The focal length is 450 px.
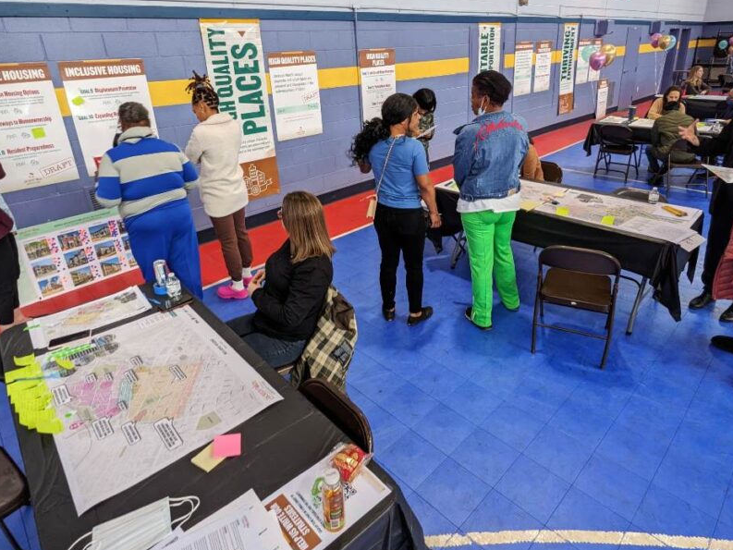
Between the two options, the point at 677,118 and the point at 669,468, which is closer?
the point at 669,468

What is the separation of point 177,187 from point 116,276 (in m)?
1.64

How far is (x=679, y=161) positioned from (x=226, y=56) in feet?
18.2

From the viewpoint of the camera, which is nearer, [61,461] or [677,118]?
[61,461]

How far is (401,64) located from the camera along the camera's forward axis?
19.9ft

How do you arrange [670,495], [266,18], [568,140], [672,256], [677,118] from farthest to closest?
1. [568,140]
2. [677,118]
3. [266,18]
4. [672,256]
5. [670,495]

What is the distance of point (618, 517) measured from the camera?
2006 millimetres

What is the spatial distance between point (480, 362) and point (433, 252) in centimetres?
181

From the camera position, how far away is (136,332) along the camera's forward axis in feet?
6.73

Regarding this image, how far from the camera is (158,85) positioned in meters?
4.16

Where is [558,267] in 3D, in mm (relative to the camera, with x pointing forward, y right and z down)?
(2830, 1235, -49)

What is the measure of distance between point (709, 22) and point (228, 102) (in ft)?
51.3

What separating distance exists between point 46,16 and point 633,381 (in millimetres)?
4873

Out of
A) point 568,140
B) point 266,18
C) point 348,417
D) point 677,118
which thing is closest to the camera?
point 348,417

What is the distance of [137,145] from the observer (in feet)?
9.22

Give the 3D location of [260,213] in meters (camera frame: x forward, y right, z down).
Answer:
(5.28, -1.20, -0.70)

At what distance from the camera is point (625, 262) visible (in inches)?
120

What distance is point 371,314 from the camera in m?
3.61

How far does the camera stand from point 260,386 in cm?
167

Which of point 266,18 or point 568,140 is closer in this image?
point 266,18

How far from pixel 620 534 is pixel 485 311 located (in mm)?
1643

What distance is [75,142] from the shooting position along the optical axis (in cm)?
383

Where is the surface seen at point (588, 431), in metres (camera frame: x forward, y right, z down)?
(2.45, 1.23, 0.86)
